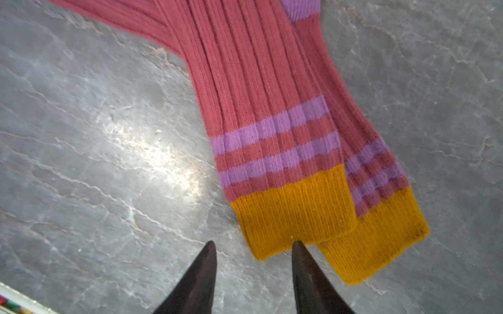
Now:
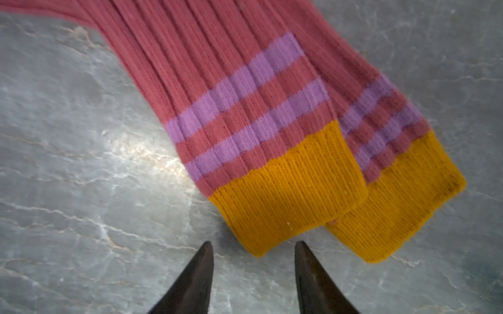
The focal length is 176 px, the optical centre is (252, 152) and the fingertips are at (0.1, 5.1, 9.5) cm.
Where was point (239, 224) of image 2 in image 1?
[251, 230]
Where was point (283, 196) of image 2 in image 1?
[292, 214]
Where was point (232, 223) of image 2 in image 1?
[245, 228]
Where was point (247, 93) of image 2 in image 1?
[283, 130]
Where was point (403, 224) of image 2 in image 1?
[378, 256]
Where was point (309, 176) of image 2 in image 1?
[315, 202]
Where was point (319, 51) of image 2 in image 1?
[339, 111]
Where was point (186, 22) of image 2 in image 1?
[253, 72]
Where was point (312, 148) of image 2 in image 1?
[322, 181]
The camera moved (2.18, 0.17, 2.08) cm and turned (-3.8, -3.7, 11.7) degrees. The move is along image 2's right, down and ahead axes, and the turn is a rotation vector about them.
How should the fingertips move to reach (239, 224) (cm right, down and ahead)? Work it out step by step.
Match in image 1: (251, 230)
Lens distortion: small
With the camera's turn undone = (251, 230) rotated by (3.8, 3.7, -11.7) degrees = (277, 214)
Parallax in x = 277 - 239 = 38 px
Pixels from centre = 277 - 252 = 25 px
Depth = (focal length × move right - pixels from centre × move ahead) / parallax = (176 × 2.18 - 25 × 2.08) / 38 = (383.68 - 52) / 38 = 331.68 / 38 = 8.7 cm
Right of the camera ≈ -0.7 cm
Down from the camera ≈ 3.3 cm
From the fingertips = (right, down, depth) - fingertips = (-0.7, 3.3, 8.7) - (0.1, 5.1, 9.5) = (-0.8, -1.8, -0.8) cm
Would closing now pinch that exact spot? no
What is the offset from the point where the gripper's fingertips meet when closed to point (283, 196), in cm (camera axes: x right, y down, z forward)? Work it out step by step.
Match in image 1: (292, 214)
Lens distortion: small
With the camera's turn undone = (292, 214) rotated by (3.8, 3.7, -11.7) degrees = (314, 192)
Parallax in x = 314 - 283 = 31 px
Pixels from centre = 314 - 252 = 62 px
Depth = (focal length × move right - pixels from centre × move ahead) / parallax = (176 × 2.18 - 62 × 2.08) / 31 = (383.68 - 128.96) / 31 = 254.72 / 31 = 8.2 cm
Right of the camera ≈ 1.5 cm
Down from the camera ≈ 1.9 cm
From the fingertips = (right, down, depth) - fingertips = (1.5, 1.9, 8.2) - (0.1, 5.1, 9.5) = (1.4, -3.2, -1.3) cm
Would closing now pinch that exact spot? no
